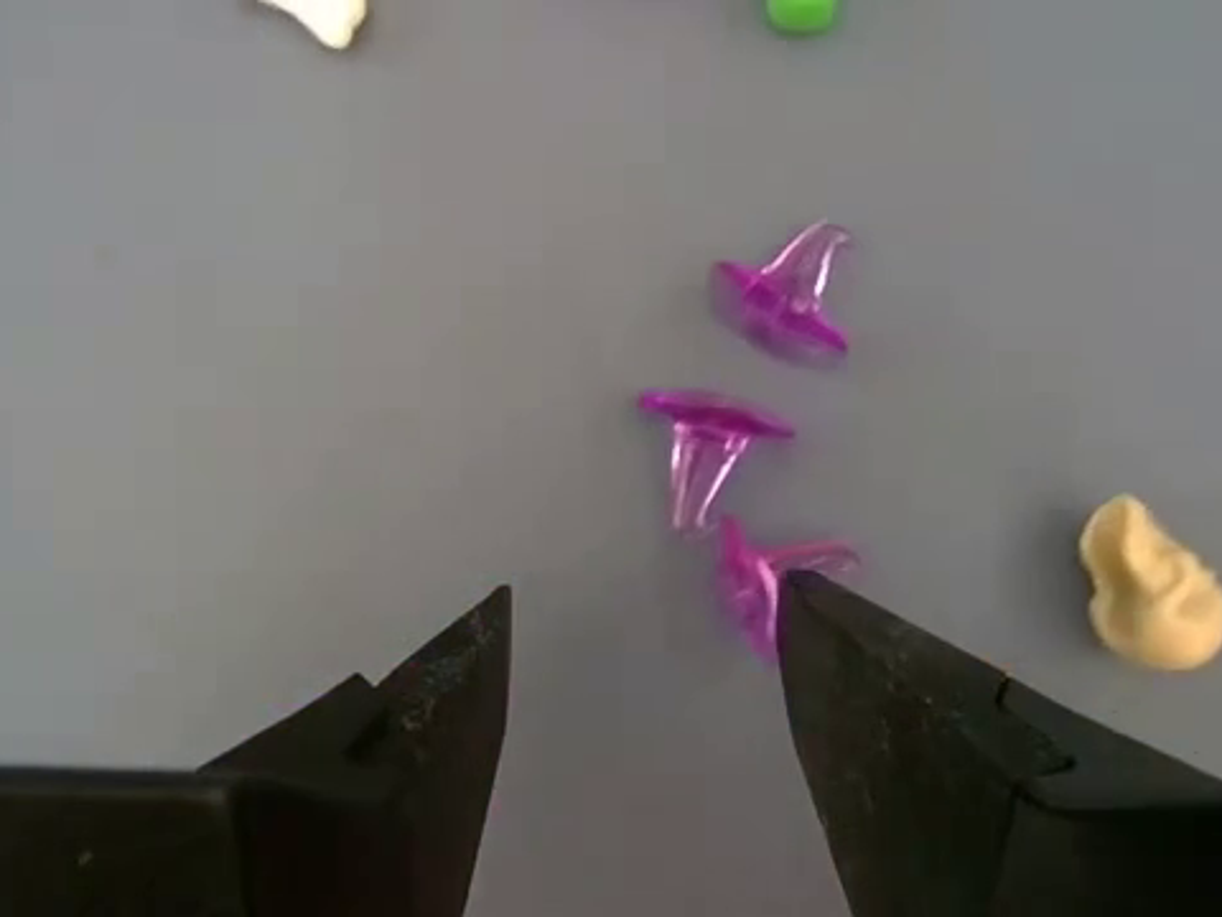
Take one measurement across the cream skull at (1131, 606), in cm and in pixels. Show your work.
True size ≈ 1.7 cm
Edges: (1100, 639), (1188, 547)
Size in the image = √((1188 − 1100)² + (639 − 547)²) = 127 px
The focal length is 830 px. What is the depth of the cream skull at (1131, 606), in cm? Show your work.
Depth = focal length × true size / size in the image = 830 × 1.7 / 127 = 11.1 cm
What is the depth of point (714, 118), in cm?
13.2
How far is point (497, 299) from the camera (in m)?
0.13
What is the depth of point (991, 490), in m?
0.13
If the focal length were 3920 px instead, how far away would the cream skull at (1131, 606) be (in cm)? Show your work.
Depth = focal length × true size / size in the image = 3920 × 1.7 / 127 = 52.5 cm
